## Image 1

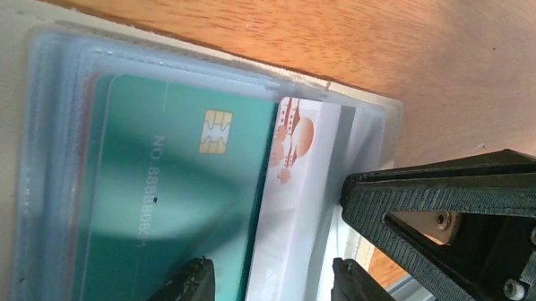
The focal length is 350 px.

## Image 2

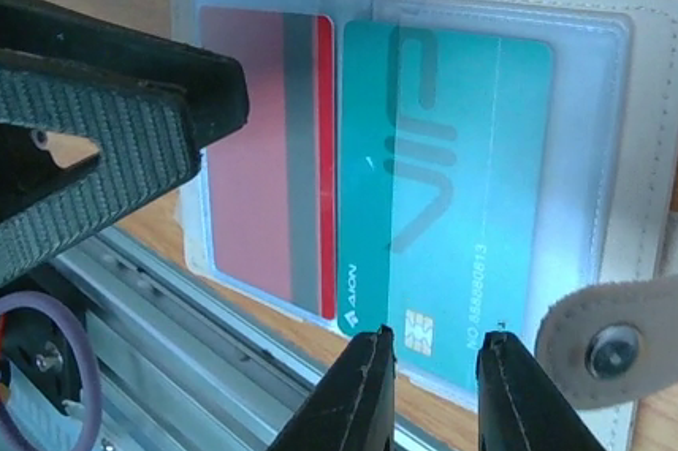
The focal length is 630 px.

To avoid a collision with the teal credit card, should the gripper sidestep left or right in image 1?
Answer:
right
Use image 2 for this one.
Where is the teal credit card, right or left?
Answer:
right
